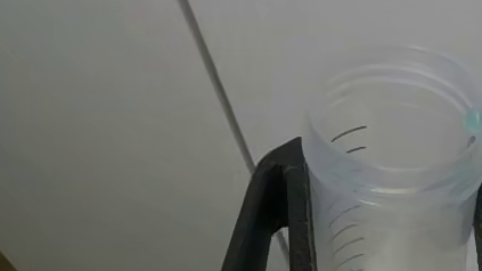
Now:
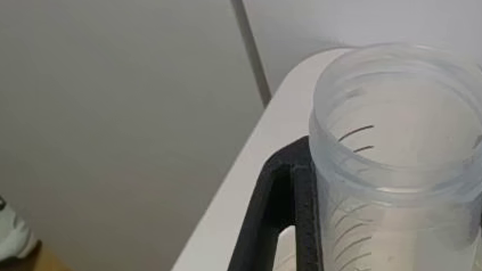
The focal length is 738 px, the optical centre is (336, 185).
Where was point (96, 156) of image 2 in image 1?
out of view
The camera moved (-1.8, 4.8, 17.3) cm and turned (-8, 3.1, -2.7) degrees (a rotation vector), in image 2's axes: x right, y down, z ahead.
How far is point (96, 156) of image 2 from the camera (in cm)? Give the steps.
In image 1: out of view, so can't triangulate
Depth by eye ≈ 62.5 cm
